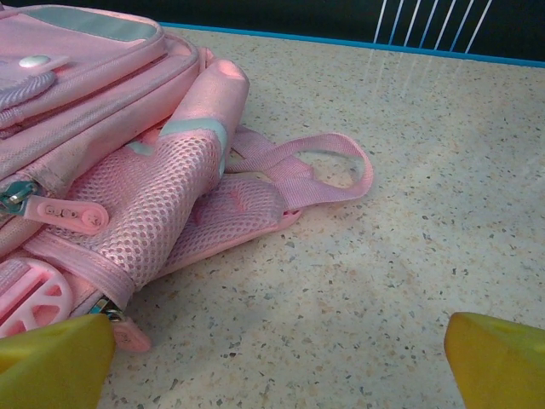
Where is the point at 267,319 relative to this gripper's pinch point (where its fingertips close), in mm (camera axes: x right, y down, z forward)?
(-4, 21, 73)

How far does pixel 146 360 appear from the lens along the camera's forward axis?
151mm

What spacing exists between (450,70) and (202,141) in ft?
1.070

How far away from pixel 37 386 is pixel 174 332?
0.315 feet

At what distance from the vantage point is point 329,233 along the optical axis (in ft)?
0.664

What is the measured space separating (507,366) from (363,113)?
0.838 feet

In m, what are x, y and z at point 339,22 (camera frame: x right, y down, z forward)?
(0.081, -0.230, 0.410)

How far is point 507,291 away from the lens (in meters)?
0.183

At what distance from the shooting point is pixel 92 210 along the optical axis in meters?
0.132

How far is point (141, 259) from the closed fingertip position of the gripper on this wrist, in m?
0.064

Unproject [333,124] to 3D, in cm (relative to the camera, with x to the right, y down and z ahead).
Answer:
(5.0, -7.0, 27.9)

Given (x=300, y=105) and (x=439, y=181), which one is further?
(x=300, y=105)

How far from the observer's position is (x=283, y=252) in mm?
192

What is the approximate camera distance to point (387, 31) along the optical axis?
40.9 cm

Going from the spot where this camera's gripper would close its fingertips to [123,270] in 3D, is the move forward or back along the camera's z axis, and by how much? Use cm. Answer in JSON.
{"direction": "forward", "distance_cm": 2.9}

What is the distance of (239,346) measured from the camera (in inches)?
6.18

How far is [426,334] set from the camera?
16.5cm

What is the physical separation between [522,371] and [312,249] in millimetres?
132

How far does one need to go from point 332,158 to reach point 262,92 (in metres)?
0.108

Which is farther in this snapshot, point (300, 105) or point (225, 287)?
point (300, 105)

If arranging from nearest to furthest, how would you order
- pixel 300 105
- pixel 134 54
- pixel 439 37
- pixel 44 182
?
pixel 44 182, pixel 134 54, pixel 300 105, pixel 439 37

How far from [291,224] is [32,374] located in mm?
153

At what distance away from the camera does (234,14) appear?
0.424 metres

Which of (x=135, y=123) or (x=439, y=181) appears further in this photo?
(x=439, y=181)

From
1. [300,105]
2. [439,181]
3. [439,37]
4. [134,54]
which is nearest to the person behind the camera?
[134,54]

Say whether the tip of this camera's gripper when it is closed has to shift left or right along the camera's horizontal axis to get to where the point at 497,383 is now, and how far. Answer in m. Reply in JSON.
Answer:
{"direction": "right", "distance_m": 0.048}

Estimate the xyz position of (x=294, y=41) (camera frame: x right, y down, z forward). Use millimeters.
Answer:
(24, -195, 388)
